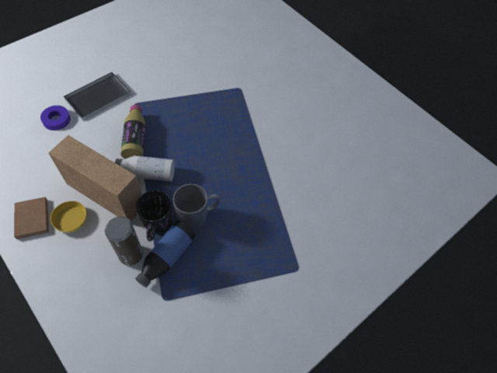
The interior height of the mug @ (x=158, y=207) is 63 mm.
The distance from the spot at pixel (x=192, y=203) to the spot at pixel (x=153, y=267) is 187 mm.
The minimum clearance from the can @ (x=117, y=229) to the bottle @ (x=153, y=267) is 15 mm.
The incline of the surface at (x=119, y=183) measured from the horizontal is 0°.
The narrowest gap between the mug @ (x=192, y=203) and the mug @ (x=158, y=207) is 5 mm.
